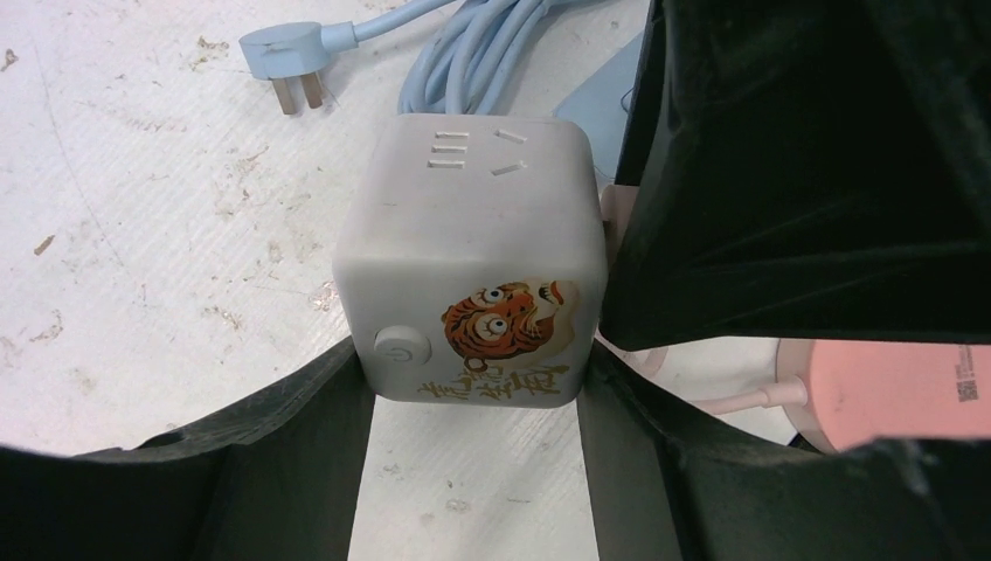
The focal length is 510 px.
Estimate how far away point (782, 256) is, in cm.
8.8
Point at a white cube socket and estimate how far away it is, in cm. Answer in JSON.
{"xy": [469, 257], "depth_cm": 9.9}
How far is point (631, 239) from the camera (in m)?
0.098
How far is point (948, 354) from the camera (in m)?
0.230
